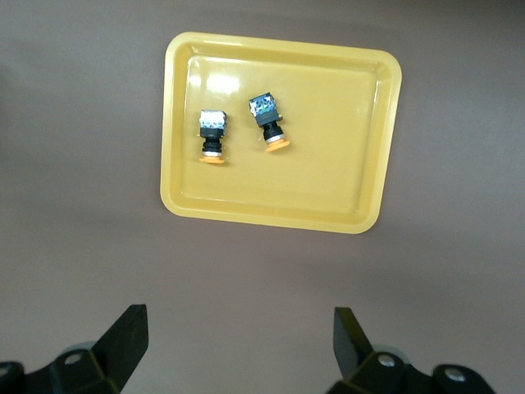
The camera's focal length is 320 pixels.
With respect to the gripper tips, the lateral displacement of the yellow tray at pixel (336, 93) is 12 cm right.
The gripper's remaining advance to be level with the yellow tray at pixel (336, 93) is 33 cm.
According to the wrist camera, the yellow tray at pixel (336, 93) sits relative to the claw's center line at 18 cm up.
